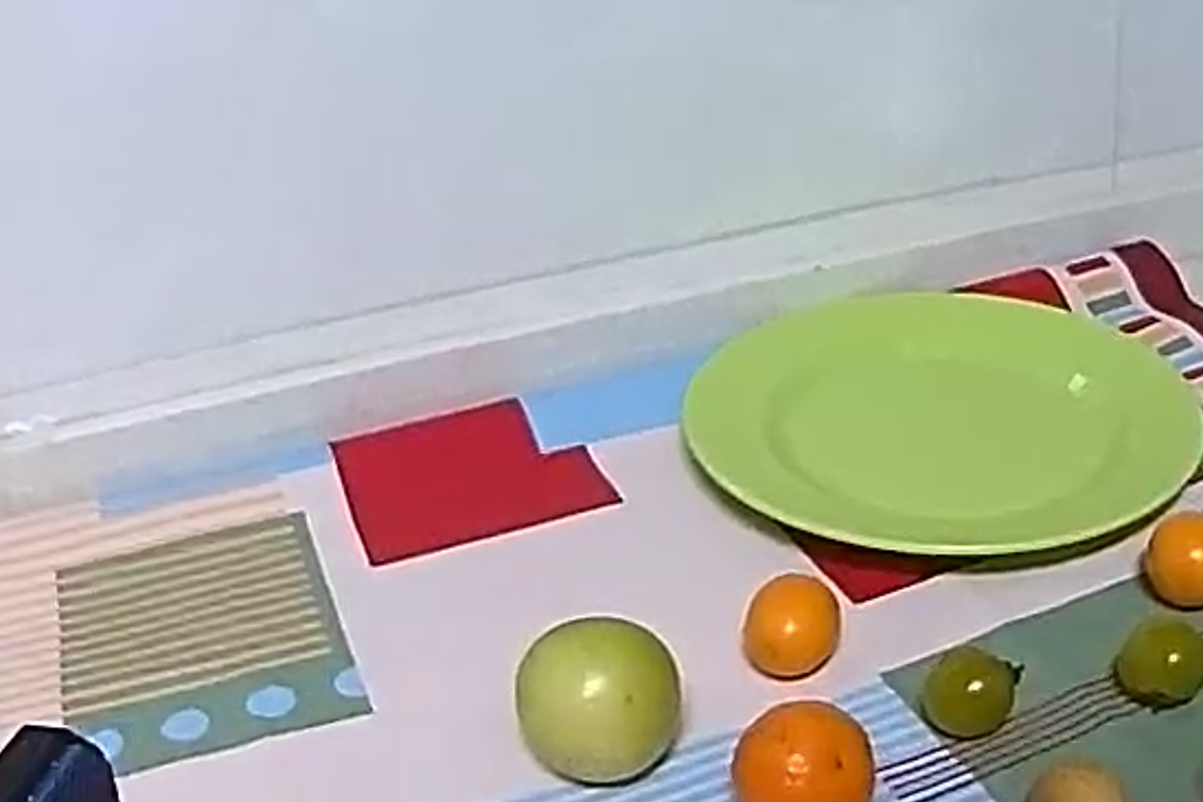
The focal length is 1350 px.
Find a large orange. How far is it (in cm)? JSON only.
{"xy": [805, 761], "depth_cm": 35.6}
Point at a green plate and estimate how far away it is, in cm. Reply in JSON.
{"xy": [927, 424], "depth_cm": 57.5}
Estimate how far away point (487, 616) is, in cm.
47.9
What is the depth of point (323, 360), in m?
0.576
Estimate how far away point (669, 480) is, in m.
0.557
